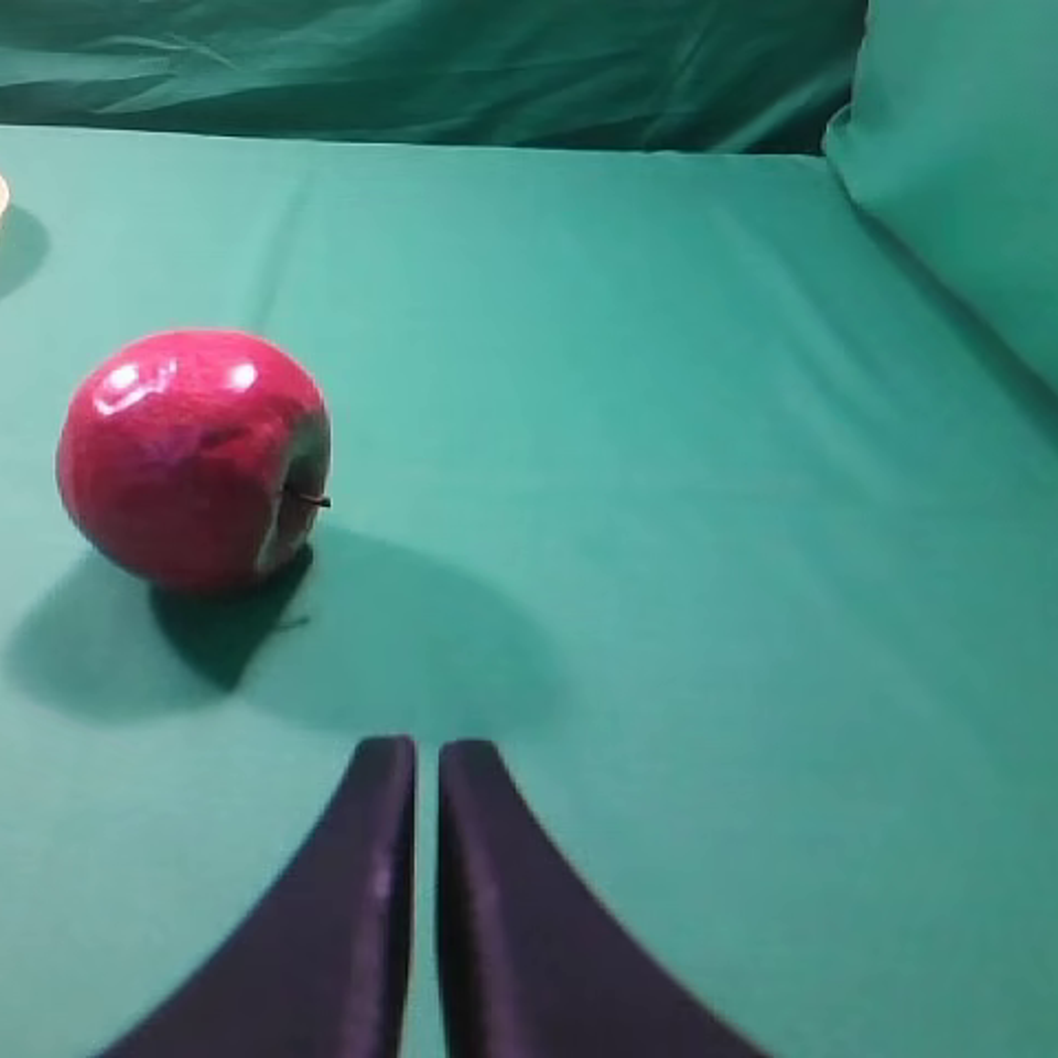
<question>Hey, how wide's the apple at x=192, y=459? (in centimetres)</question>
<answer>7.9 cm.</answer>
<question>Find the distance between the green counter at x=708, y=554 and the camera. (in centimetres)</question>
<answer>36.4 cm.</answer>
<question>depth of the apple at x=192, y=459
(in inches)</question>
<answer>11.7 in.</answer>
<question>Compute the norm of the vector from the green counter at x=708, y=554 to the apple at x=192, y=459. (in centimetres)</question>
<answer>17.4 cm.</answer>
